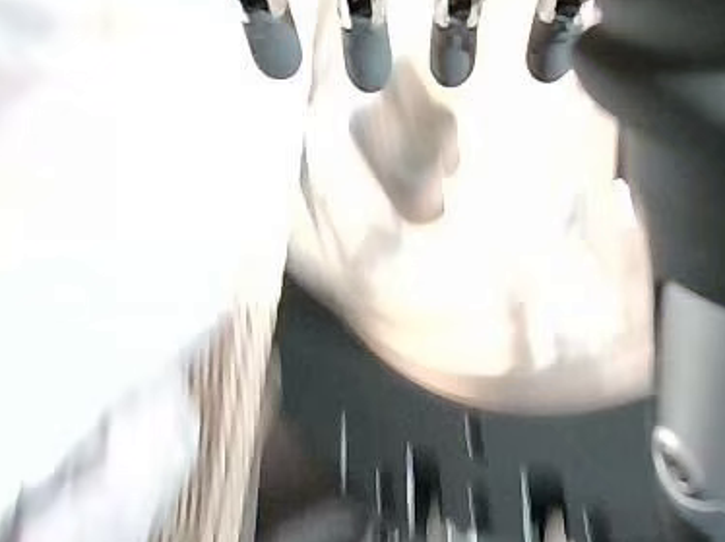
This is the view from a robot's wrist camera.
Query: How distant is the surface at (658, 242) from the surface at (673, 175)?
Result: 0.4 inches
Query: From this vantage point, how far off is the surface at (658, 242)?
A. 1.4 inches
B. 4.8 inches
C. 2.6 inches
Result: C. 2.6 inches
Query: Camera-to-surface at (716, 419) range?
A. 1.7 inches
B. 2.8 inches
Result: B. 2.8 inches
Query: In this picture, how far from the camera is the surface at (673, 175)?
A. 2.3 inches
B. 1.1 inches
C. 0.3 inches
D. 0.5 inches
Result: A. 2.3 inches
